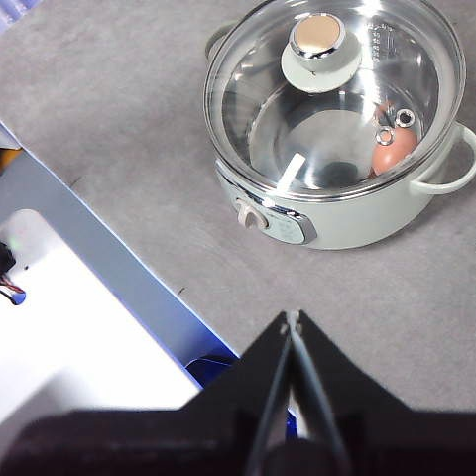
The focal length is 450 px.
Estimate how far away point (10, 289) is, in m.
0.545
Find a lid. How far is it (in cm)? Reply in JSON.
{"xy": [374, 116], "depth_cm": 51.6}
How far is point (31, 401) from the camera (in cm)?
48.7
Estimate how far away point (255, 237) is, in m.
0.523
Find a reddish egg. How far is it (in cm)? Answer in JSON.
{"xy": [387, 156], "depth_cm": 43.6}
